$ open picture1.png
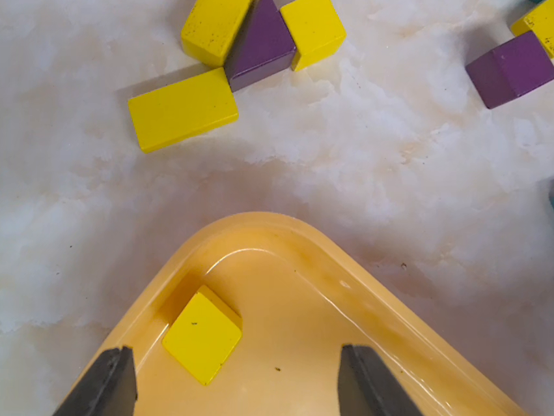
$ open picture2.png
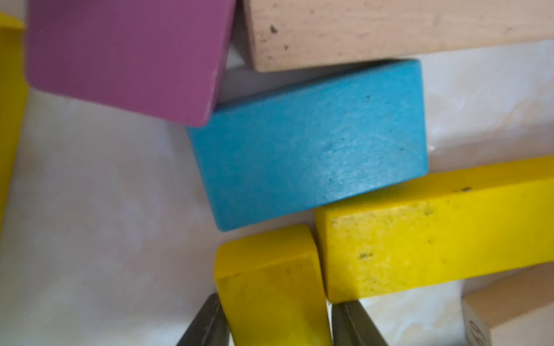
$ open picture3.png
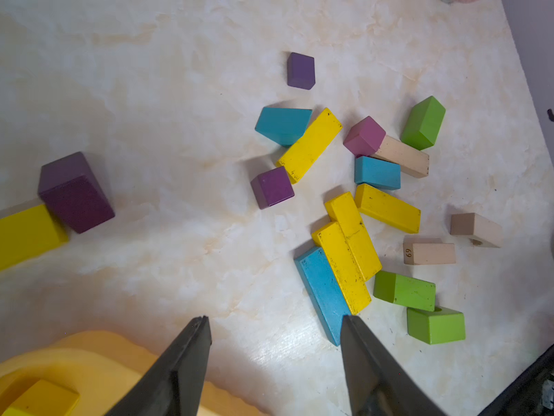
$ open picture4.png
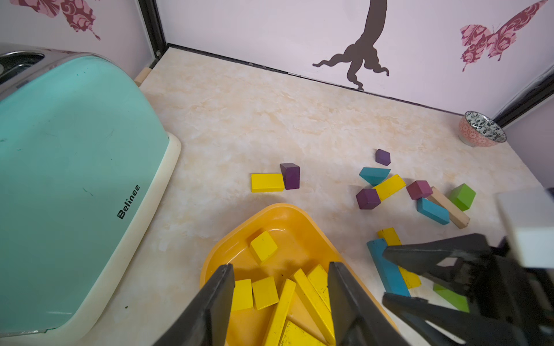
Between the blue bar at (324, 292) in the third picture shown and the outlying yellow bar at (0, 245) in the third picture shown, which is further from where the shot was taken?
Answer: blue bar
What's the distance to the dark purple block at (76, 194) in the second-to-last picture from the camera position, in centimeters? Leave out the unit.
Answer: 17
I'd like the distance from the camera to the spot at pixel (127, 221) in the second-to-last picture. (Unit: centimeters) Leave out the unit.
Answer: 20
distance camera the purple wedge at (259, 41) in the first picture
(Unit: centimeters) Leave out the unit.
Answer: 24
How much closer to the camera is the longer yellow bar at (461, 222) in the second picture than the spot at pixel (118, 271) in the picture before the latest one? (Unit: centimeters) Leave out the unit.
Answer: 10
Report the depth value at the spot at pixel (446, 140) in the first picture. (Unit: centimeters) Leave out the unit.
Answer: 28
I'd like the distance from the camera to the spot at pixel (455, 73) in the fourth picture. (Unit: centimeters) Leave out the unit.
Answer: 63
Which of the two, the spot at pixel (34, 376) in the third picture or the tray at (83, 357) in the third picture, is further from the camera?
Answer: spot at pixel (34, 376) in the third picture
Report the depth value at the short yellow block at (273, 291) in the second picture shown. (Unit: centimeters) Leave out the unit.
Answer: 8
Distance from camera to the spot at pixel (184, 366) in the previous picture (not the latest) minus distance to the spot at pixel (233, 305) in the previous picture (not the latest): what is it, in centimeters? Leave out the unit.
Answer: -15
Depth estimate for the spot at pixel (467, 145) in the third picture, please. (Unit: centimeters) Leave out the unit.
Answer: 38
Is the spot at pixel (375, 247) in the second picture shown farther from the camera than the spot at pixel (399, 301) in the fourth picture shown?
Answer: no
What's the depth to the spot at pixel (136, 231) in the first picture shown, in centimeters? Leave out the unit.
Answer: 25
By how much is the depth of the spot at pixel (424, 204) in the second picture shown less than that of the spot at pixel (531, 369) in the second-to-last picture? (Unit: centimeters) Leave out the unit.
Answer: 28
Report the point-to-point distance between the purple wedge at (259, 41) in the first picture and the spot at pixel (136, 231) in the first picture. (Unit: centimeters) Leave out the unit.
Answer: 13
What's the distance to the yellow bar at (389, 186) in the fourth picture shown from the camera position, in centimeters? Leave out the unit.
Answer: 41
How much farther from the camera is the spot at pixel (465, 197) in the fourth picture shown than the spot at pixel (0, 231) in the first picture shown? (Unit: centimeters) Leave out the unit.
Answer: 18
